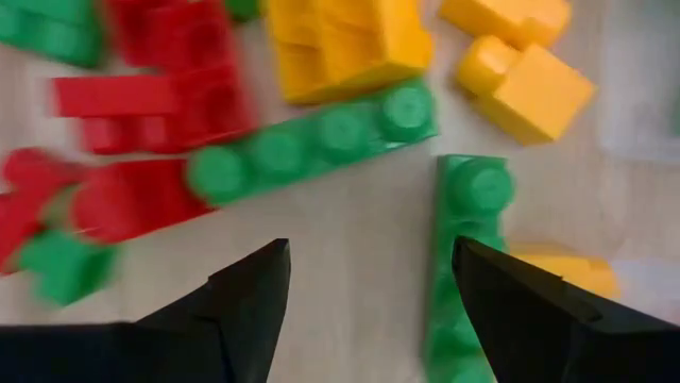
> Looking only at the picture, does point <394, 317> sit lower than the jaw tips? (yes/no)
yes
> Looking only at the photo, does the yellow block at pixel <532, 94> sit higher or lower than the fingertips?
higher
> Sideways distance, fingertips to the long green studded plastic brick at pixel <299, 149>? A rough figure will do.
3 centimeters left
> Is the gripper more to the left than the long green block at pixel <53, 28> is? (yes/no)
no
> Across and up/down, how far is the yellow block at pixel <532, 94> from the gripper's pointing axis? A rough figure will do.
8 centimeters right, 4 centimeters up
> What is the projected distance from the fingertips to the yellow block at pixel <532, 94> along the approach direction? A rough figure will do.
7 centimeters
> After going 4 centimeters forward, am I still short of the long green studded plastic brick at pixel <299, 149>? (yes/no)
yes
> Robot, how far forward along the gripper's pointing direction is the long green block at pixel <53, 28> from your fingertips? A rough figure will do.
9 centimeters
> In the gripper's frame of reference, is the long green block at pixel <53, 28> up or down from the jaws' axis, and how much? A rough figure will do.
7 centimeters up
